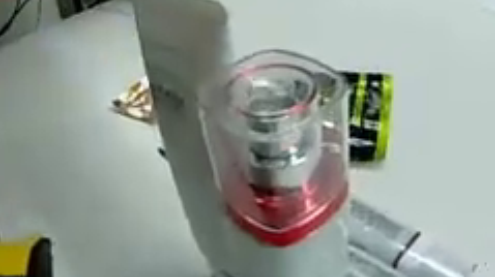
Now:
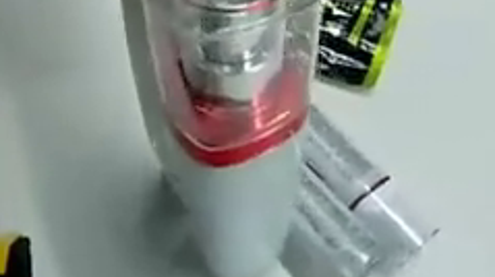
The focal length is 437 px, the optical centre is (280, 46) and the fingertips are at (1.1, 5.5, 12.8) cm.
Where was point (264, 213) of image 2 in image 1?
out of view
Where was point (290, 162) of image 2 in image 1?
[338, 235]
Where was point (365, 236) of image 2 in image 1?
out of view
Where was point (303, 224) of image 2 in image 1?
out of view
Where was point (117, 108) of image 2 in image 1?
[150, 223]
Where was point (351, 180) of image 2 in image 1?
[387, 243]
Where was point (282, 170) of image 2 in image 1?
[332, 244]
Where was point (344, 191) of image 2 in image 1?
[385, 253]
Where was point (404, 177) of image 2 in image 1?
[433, 229]
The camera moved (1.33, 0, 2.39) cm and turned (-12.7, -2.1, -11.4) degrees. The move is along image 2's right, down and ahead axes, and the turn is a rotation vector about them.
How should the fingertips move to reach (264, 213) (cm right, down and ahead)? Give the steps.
Same point in image 1: out of view, so can't triangulate
Estimated depth ≈ 14.6 cm
Right of the camera ≈ -0.6 cm
Down from the camera ≈ 5.9 cm
Offset = (right, down, depth) − fingertips = (-0.6, 5.9, 14.6) − (1.1, 5.5, 12.8) = (-1.7, 0.4, 1.8) cm
If I closed now, would that point be between the fingertips? no
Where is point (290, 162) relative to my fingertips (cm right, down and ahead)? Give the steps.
Same point in image 1: (338, 235)
Lens distortion: large, but it has little effect on this depth
With the camera's turn undone = (338, 235) rotated by (12.7, 2.1, 11.4) degrees = (323, 138)
Disparity in x = 323 − 290 = 33 px
Pixels from centre = 323 − 280 = 43 px
Depth = (focal length × move right − pixels from centre × move ahead) / disparity = (437 × 1.33 − 43 × 2.39) / 33 = (581.21 − 102.77) / 33 = 478.44 / 33 = 14.5 cm
Right of the camera ≈ 0.3 cm
Down from the camera ≈ 4.0 cm
Offset = (right, down, depth) − fingertips = (0.3, 4.0, 14.5) − (1.1, 5.5, 12.8) = (-0.8, -1.5, 1.7) cm
If I closed now, would that point be between the fingertips? no
